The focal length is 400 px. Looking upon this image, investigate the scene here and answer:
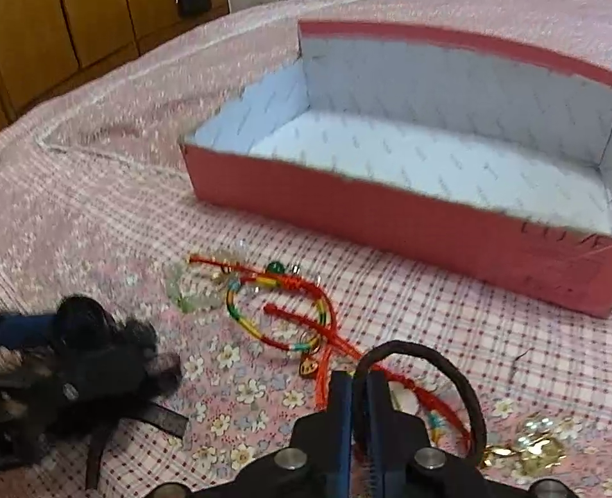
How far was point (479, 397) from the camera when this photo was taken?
14.1 centimetres

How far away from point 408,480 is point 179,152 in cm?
31.8

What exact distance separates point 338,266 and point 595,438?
0.148 meters

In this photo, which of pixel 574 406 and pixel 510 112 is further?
pixel 510 112

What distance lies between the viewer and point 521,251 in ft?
0.513

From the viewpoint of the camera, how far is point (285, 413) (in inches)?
5.79

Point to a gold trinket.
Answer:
[537, 444]

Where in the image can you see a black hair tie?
(443, 366)

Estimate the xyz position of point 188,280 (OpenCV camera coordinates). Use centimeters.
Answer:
(-6.6, 1.7, 21.5)

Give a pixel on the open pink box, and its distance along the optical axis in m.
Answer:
(418, 216), 0.175 m

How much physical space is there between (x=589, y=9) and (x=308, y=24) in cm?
125.1

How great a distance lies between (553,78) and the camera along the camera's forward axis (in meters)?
0.223

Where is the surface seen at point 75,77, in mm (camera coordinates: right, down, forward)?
(-1140, -843, 1555)

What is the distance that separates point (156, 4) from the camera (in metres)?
1.757

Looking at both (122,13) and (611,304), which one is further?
(122,13)

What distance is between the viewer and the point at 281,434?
0.140m

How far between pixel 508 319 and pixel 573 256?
0.140 feet

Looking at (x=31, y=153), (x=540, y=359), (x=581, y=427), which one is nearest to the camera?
(x=581, y=427)

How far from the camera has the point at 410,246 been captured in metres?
0.191

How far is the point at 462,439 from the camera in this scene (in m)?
0.129
